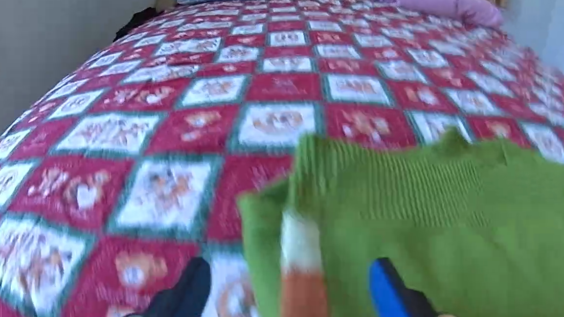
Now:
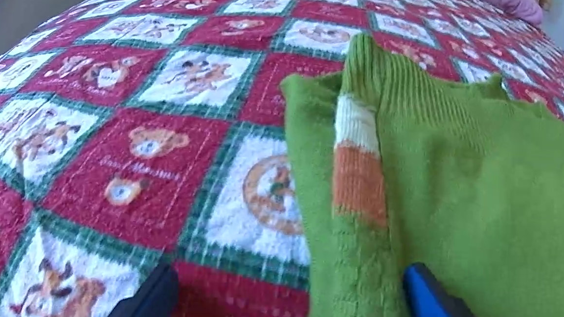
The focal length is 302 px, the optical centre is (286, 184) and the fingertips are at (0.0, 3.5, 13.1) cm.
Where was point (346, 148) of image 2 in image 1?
[291, 274]
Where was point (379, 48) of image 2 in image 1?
[325, 142]
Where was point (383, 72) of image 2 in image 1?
[329, 170]
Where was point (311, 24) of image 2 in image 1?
[265, 110]
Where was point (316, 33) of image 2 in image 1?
[269, 123]
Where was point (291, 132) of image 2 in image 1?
[249, 256]
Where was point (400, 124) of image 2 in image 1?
[345, 227]
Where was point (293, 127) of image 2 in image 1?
[250, 252]
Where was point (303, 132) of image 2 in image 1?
[259, 256]
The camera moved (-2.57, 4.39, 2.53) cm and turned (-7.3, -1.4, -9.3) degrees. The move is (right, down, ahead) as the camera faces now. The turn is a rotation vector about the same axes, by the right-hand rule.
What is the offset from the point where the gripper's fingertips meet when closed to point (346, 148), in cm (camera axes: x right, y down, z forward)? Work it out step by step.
Same point in image 1: (291, 274)
Lens distortion: small
With the camera's turn undone = (291, 274) rotated by (7.3, 1.4, 9.3) degrees = (287, 234)
Parallax in y = 234 - 148 = 86 px
Pixels from centre = 234 - 184 = 50 px
Depth = (focal length × move down - pixels from centre × move ahead) / parallax = (302 × 4.39 - 50 × 2.53) / 86 = (1325.78 - 126.5) / 86 = 1199.28 / 86 = 13.9 cm
Right of the camera = (x - centre x) × depth / focal length = (346 - 286) × 13.9 / 302 = 2.8 cm
Down from the camera = (y - centre y) × depth / focal length = (148 - 184) × 13.9 / 302 = -1.7 cm
Offset = (right, down, depth) - fingertips = (2.8, -1.7, 13.9) - (0.0, 3.5, 13.1) = (2.8, -5.2, 0.8) cm
Between the fingers? no
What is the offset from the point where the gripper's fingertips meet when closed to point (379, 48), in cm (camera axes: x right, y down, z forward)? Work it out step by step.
Same point in image 1: (325, 142)
Lens distortion: too large to triangulate
Depth ≈ 19.4 cm
Right of the camera ≈ 6.7 cm
Down from the camera ≈ -9.8 cm
Offset = (right, down, depth) - fingertips = (6.7, -9.8, 19.4) - (0.0, 3.5, 13.1) = (6.7, -13.3, 6.3) cm
Between the fingers? no
